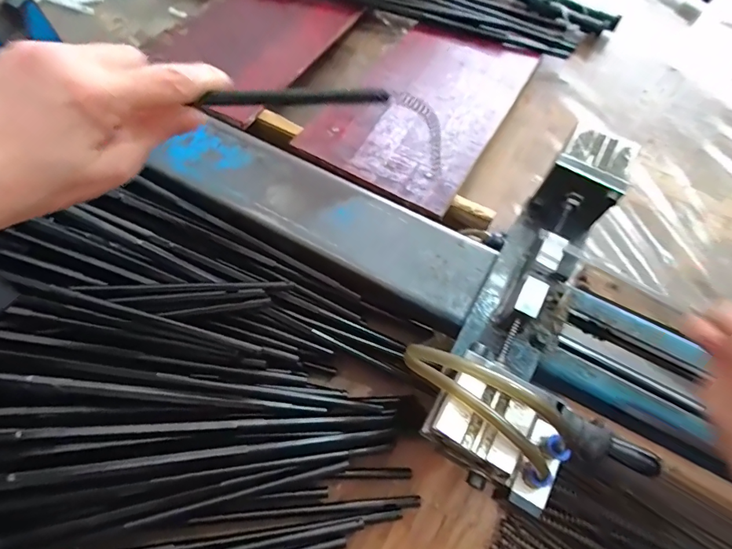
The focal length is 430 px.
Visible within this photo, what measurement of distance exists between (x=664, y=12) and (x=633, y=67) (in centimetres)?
14.5

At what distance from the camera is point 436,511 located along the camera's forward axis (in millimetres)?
380

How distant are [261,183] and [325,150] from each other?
73mm

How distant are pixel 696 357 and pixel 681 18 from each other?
604mm

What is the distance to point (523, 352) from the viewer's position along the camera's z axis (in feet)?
1.101

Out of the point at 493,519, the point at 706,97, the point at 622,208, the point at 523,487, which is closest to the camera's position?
the point at 523,487

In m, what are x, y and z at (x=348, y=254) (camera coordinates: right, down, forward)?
(-0.016, -0.018, 0.393)

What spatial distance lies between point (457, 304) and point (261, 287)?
0.166 metres

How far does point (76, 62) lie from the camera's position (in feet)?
0.667

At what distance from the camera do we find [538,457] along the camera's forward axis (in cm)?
25.7

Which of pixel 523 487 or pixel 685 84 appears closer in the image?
pixel 523 487

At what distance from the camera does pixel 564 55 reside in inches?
22.79

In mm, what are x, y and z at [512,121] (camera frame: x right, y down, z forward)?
(187, -194, 553)

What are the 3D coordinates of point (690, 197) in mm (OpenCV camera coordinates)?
(377, -90, 506)

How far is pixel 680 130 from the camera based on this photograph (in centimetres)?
54.6

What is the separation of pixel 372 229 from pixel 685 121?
463 mm

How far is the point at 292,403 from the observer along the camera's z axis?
0.383 meters

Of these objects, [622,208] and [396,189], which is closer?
[396,189]

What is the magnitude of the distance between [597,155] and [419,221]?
0.151 m

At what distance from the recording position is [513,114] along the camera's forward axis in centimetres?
55.6

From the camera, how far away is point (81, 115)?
0.207 m

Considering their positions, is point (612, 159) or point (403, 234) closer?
point (612, 159)

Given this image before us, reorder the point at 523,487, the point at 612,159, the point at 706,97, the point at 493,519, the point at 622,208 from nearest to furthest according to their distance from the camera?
the point at 523,487
the point at 612,159
the point at 493,519
the point at 622,208
the point at 706,97
